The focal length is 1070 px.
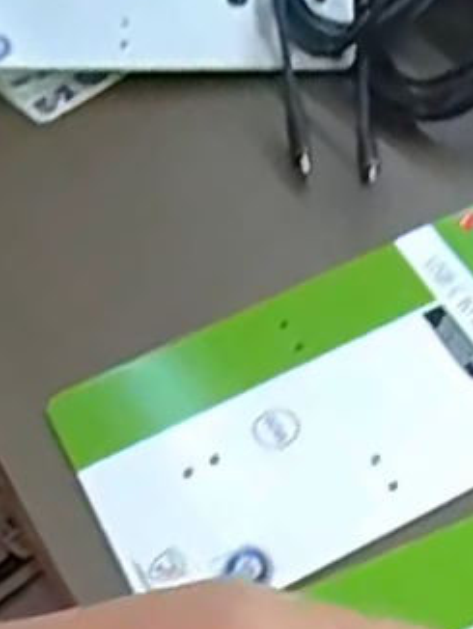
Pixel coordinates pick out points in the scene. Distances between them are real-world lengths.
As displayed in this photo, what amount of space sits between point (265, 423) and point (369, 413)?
0.034 metres

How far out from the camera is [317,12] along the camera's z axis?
462 mm

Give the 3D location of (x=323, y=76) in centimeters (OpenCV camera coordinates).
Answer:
(3.6, -9.8, 45.0)

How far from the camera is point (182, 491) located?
341 millimetres

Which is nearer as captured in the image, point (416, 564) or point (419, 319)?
point (416, 564)

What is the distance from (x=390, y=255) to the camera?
0.384 m

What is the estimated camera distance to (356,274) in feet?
1.259

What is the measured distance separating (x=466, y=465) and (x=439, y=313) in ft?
0.201

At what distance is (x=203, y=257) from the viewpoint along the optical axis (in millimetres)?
476

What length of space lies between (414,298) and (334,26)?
0.142 m

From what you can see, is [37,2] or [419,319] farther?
[37,2]

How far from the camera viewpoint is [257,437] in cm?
34.7

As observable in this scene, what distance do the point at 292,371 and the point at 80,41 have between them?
7.40 inches

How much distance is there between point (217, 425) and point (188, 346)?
35mm

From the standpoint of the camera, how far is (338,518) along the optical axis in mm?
327

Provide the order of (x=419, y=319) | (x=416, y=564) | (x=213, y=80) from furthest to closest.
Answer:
(x=213, y=80)
(x=419, y=319)
(x=416, y=564)

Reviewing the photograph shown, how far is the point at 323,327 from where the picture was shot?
1.234 ft

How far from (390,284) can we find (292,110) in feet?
0.284

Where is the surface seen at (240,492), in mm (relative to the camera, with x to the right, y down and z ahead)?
(1, 57, 339)

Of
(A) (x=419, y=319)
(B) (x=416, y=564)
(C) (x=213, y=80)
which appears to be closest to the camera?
(B) (x=416, y=564)

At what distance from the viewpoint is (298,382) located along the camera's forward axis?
1.174 feet

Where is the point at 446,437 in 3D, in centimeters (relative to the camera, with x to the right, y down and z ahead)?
(6.7, 3.9, 33.9)

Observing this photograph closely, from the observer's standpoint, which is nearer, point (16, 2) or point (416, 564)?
point (416, 564)
